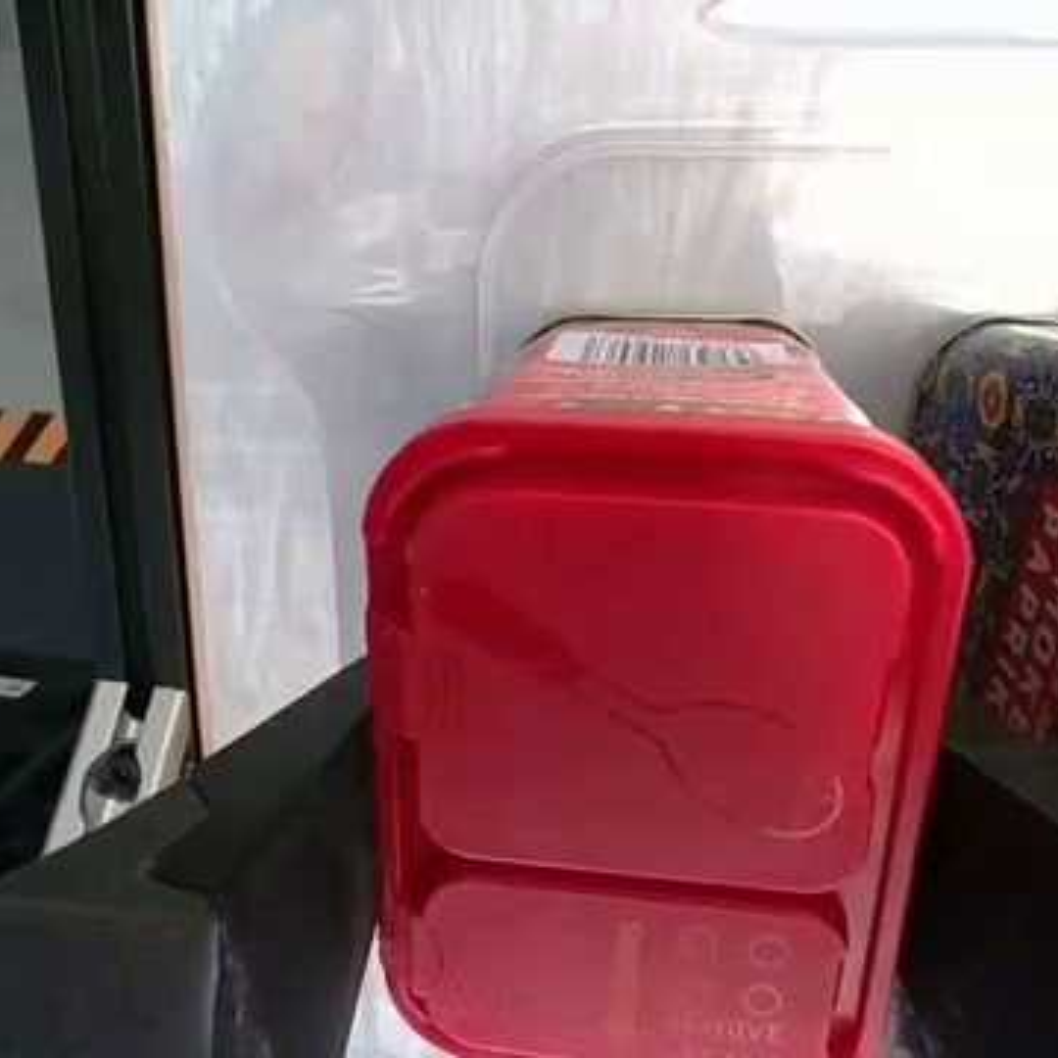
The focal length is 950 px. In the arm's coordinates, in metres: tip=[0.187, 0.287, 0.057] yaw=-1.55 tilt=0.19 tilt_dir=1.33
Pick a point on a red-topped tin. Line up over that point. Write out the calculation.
Red-topped tin: at (674, 559)
Going straight down, the gripper lands at: (609, 695)
Gap right in the picture ≈ 0.008 m
Gap up in the picture ≈ 0.028 m
Picture right, in the arm's axes = (cos(yaw), sin(yaw)) = (cos(-1.55), sin(-1.55)) = (0.021, -1.000)
Picture up, in the arm's axes = (-sin(yaw), cos(yaw)) = (1.000, 0.021)
Move = gap right × picture right + gap up × picture up = 0.008 × (0.021, -1.000) + 0.028 × (1.000, 0.021) = (0.028, -0.007) m
Goal = tip + move = (0.187, 0.287) + (0.028, -0.007) = (0.215, 0.280) m
Length of the move = √(0.028² + (-0.007)²) = 0.029 m
Lined up already (within 0.02 m)? 0.029 ≥ 0.02, so no
